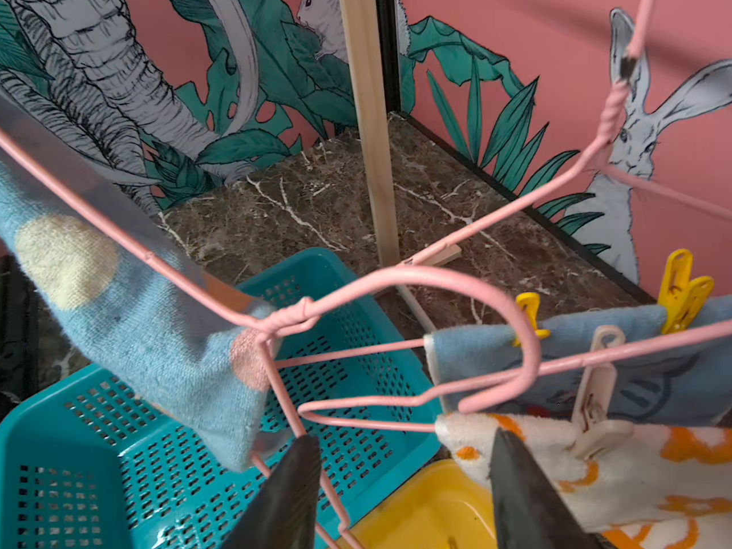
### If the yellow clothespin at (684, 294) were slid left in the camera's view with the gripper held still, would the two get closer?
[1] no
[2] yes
[2]

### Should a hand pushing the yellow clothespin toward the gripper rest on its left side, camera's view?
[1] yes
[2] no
[2]

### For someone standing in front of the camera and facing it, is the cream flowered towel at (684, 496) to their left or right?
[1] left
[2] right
[1]

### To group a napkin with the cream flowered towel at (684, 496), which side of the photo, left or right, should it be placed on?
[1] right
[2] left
[1]

